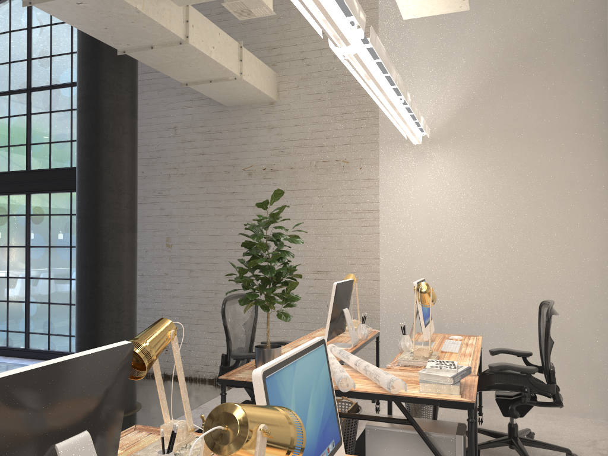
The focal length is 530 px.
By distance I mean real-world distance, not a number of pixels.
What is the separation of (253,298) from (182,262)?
3.15 m

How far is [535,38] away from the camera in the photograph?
4.70m

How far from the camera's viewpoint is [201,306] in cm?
581

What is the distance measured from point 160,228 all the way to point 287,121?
6.29 feet

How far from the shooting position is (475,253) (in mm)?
4846

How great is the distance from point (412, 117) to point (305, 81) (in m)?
1.76

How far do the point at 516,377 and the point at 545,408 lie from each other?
1043 millimetres

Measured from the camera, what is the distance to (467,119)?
16.0 ft

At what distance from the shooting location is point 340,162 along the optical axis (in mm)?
5296

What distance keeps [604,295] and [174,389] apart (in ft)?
13.7

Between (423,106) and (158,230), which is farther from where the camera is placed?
(158,230)

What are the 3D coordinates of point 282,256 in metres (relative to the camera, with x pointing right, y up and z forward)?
(-0.12, -0.12, 3.08)

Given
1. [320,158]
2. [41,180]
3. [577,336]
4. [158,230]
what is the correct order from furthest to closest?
[41,180] → [158,230] → [320,158] → [577,336]

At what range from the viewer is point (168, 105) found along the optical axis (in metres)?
6.00

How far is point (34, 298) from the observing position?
706 cm

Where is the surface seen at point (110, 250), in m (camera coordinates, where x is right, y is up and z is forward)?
(-1.69, -0.12, 4.59)

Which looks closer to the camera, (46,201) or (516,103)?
(516,103)

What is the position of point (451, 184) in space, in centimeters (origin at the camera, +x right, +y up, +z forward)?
(138, 48, 493)

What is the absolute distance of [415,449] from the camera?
288 cm

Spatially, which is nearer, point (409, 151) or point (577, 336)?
point (577, 336)

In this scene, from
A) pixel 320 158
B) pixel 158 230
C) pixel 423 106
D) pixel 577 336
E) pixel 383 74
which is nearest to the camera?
pixel 383 74

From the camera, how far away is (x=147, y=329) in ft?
5.91

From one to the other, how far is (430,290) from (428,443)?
0.96 m
